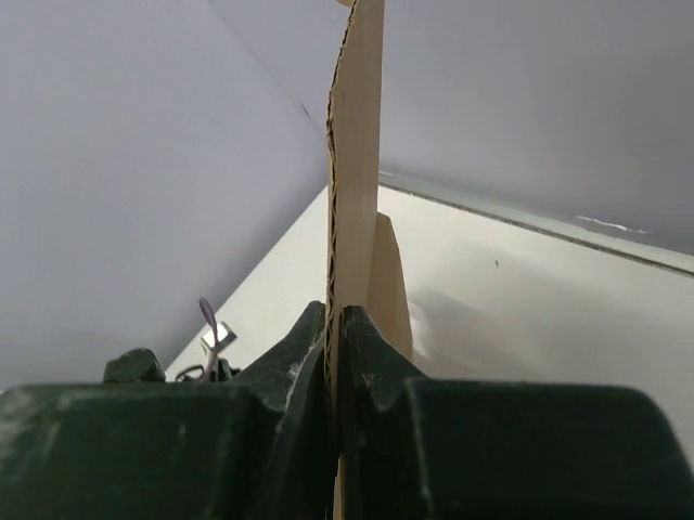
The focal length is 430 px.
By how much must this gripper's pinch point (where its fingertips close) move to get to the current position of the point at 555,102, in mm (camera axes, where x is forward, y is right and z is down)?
(306, 231, -185)

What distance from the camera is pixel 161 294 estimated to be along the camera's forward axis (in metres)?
0.955

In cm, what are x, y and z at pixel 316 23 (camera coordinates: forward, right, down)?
(63.7, -4.2, -35.2)

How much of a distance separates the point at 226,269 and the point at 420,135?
1.854 ft

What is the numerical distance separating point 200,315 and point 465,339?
675 mm

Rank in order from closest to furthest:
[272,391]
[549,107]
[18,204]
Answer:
[272,391], [549,107], [18,204]

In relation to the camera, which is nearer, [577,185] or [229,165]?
[577,185]

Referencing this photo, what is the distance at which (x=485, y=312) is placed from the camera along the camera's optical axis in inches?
23.54

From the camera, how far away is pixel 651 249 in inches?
20.69

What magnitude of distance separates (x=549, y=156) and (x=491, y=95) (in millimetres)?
108

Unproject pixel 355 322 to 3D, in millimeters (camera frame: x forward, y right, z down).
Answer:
(117, 3, 18)

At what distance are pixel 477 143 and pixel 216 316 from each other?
2.203 ft

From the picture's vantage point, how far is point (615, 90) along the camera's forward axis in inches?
15.60

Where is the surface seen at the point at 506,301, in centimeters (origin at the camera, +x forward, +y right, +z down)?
(58.9, 22.6, 6.2)

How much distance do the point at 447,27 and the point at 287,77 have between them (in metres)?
0.477

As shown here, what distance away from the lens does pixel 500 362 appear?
543mm

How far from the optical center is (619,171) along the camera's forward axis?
479 millimetres

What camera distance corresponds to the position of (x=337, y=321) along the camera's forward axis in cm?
11.8

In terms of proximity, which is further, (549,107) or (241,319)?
(241,319)

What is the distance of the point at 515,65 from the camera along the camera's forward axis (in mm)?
448

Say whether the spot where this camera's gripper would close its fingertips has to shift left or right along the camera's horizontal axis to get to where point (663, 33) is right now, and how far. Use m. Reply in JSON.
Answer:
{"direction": "right", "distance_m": 0.251}

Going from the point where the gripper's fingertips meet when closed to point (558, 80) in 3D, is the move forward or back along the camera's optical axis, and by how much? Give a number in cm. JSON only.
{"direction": "forward", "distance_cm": 28.0}

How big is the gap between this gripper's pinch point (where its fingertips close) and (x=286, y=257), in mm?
816

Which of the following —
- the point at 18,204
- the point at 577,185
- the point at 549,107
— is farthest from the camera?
the point at 18,204

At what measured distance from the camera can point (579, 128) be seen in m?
0.465

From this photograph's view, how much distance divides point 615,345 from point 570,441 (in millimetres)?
545
